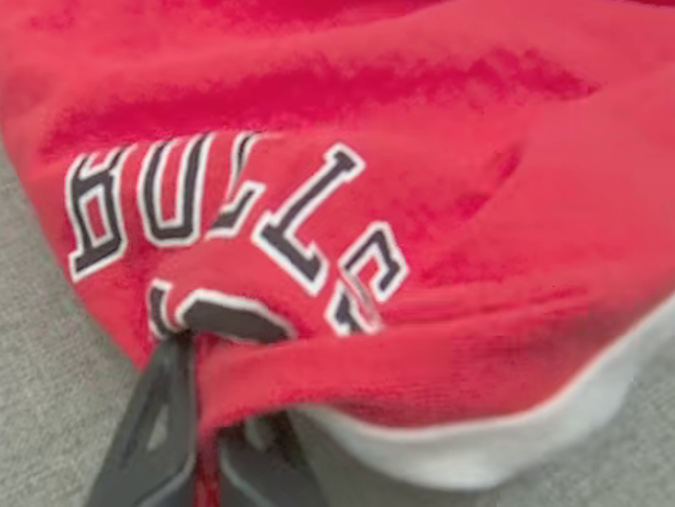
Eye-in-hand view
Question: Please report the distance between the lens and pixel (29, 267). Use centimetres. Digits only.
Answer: 13.0

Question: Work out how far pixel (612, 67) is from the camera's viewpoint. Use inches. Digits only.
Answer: 6.9

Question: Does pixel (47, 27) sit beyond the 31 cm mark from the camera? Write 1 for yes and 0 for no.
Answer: 0

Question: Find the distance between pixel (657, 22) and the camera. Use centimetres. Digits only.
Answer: 19.4

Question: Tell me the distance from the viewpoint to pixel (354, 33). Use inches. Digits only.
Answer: 6.2

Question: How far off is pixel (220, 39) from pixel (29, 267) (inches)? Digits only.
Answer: 2.7

